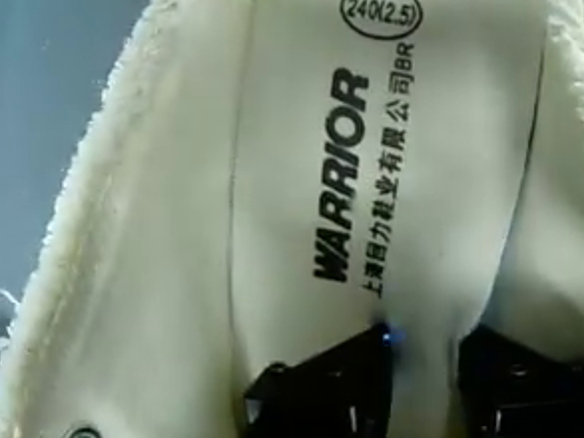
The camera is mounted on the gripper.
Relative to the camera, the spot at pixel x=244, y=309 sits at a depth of 12 cm.
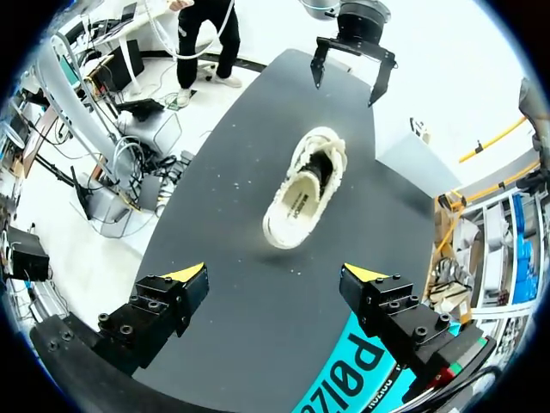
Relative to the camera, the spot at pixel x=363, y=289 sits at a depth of 7 cm.
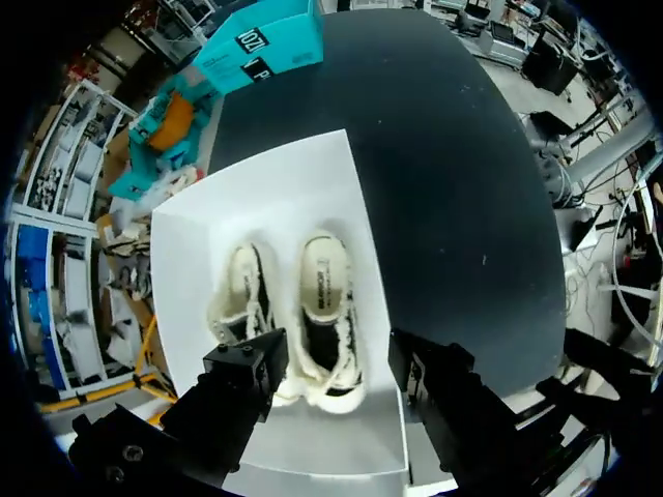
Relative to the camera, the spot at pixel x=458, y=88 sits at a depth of 31 cm.
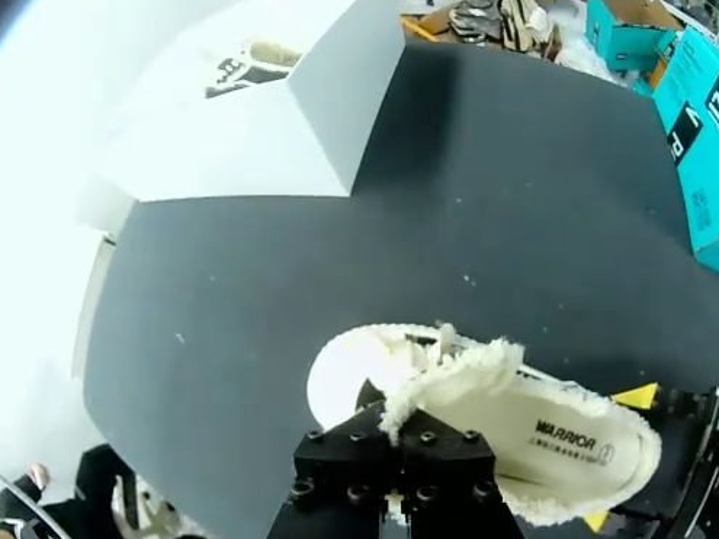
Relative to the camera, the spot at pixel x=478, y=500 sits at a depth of 6 cm.
